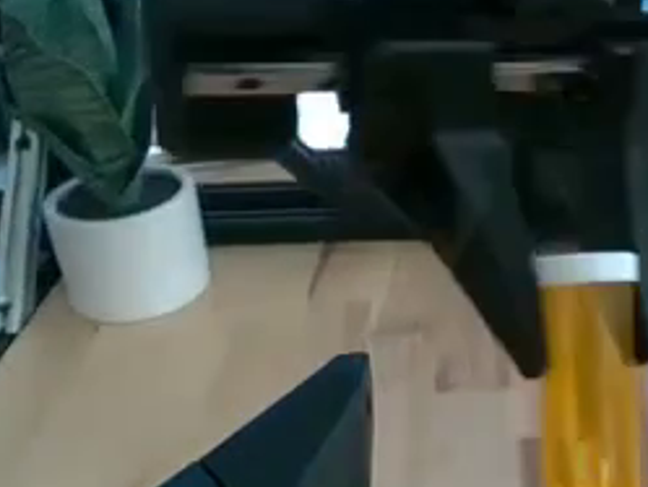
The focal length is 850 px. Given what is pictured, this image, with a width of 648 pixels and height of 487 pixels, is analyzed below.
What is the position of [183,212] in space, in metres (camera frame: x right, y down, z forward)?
(-0.088, -0.020, 0.567)

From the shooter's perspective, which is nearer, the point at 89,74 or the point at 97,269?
the point at 89,74

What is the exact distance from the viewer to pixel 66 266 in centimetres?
57.1

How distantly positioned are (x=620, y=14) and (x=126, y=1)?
16.29 inches

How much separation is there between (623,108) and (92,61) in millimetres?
382

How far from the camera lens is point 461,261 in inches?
7.76

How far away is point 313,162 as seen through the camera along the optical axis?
636 millimetres

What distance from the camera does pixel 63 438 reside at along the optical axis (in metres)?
0.475

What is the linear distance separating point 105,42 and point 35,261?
6.57 inches

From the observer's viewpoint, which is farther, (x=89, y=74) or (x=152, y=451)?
(x=89, y=74)

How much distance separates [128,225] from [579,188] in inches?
15.12

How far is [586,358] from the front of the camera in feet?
0.602

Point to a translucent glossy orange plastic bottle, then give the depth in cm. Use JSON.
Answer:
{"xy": [589, 410], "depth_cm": 18.2}

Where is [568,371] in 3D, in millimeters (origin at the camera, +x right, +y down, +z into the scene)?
(55, 29, 185)

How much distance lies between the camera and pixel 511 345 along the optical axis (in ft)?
0.628

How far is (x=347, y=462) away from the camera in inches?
3.39

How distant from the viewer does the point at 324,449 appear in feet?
0.257

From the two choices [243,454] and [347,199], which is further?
[347,199]
